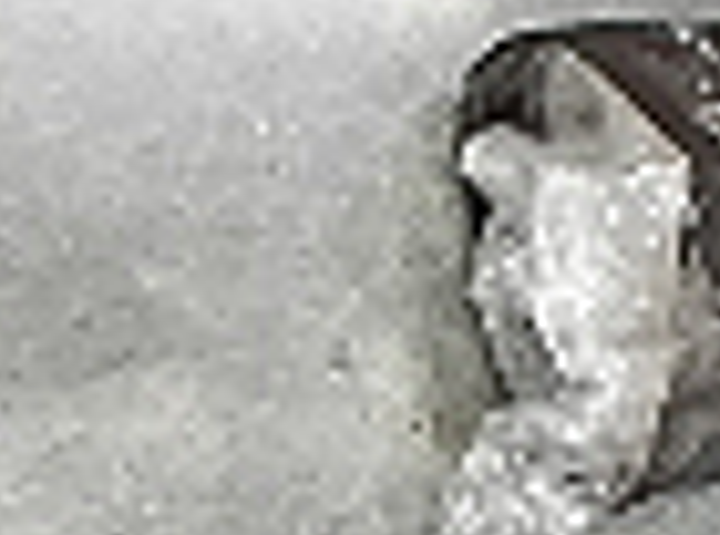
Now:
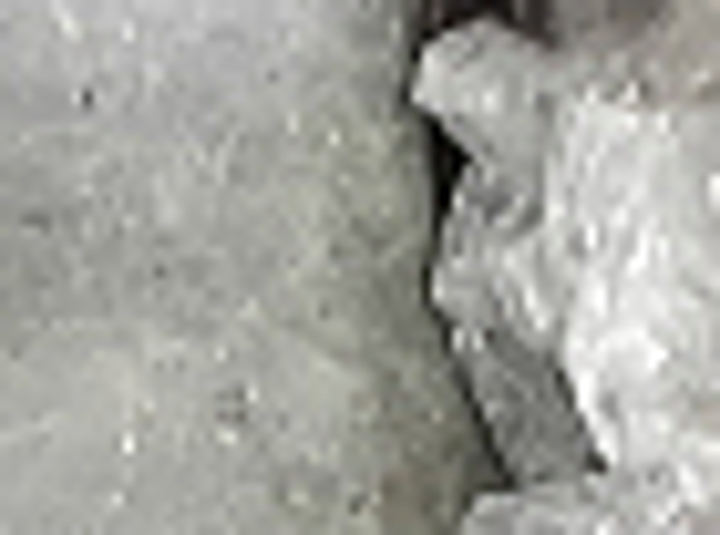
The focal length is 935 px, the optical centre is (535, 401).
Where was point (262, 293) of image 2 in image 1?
[362, 287]
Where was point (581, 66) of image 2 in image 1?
[559, 150]
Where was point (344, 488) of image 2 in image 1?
[406, 415]
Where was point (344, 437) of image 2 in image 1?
[408, 381]
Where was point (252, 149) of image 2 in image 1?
[360, 199]
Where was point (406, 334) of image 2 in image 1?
[451, 317]
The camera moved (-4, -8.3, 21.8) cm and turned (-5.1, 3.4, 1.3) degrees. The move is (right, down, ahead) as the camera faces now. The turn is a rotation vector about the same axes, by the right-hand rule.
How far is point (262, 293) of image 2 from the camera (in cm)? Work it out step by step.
In image 1: (362, 287)
Lens distortion: small
With the camera's turn undone = (362, 287) rotated by (5.1, -3.4, -1.3) degrees = (297, 204)
Parallax in y = 204 - 293 = -89 px
Pixels from centre = 204 - 401 = -197 px
Depth = (focal length * move down - pixels from centre * move ahead) / parallax = (935 * (-8.3) - (-197) * 21.8) / (-89) = (-7760.5 - (-4294.6)) / (-89) = -3465.9 / (-89) = 38.9 cm
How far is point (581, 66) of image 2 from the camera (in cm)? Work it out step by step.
In image 1: (559, 150)
Lens distortion: small
With the camera's turn undone = (559, 150) rotated by (5.1, -3.4, -1.3) degrees = (497, 58)
Parallax in x = 497 - 581 = -84 px
Pixels from centre = 497 - 535 = -38 px
Depth = (focal length * move right - pixels from centre * move ahead) / parallax = (935 * (-4) - (-38) * 21.8) / (-84) = (-3740 - (-828.4)) / (-84) = -2911.6 / (-84) = 34.7 cm
